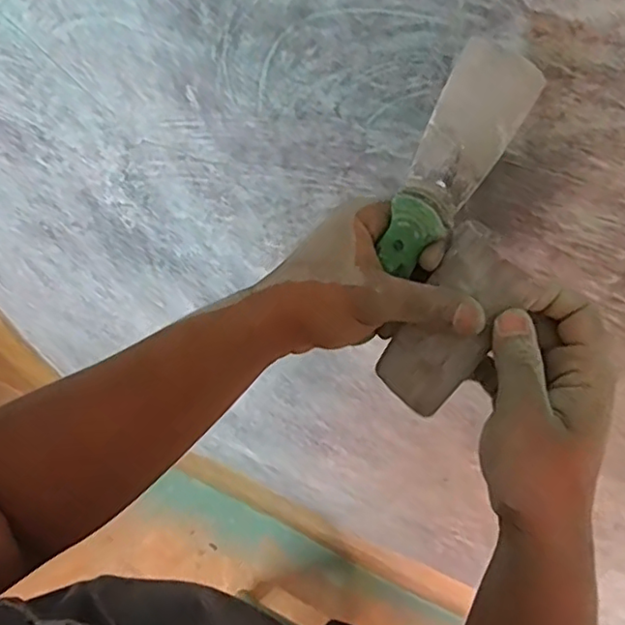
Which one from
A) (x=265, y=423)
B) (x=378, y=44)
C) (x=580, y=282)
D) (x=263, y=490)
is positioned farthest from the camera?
(x=263, y=490)

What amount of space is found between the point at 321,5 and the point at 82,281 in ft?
2.190

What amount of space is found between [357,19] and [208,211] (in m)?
0.277

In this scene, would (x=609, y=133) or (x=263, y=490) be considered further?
(x=263, y=490)

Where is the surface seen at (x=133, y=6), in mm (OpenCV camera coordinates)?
(-115, -197, 395)

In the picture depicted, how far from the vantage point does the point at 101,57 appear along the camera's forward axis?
451 mm

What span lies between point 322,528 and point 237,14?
135.8 centimetres

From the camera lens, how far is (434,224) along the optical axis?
0.313 metres

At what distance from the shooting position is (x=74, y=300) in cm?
97.8

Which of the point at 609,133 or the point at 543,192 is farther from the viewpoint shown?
the point at 543,192

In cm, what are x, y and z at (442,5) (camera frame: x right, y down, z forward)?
(6.3, -14.9, 29.7)

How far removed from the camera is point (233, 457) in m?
1.414

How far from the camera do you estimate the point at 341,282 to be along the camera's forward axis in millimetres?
314

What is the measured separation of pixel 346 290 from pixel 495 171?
5.04 inches

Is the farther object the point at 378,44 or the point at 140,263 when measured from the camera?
the point at 140,263

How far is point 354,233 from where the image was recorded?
0.325m

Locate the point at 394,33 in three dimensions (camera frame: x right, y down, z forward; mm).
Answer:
(43, -147, 323)

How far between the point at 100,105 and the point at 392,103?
0.873 ft

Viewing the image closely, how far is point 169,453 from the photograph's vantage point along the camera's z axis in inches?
14.70

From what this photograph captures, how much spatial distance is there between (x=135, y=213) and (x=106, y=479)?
337 millimetres

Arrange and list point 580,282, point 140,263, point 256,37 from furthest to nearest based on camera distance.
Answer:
point 140,263 → point 580,282 → point 256,37

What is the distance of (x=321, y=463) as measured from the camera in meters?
1.098

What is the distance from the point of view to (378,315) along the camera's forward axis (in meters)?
0.311
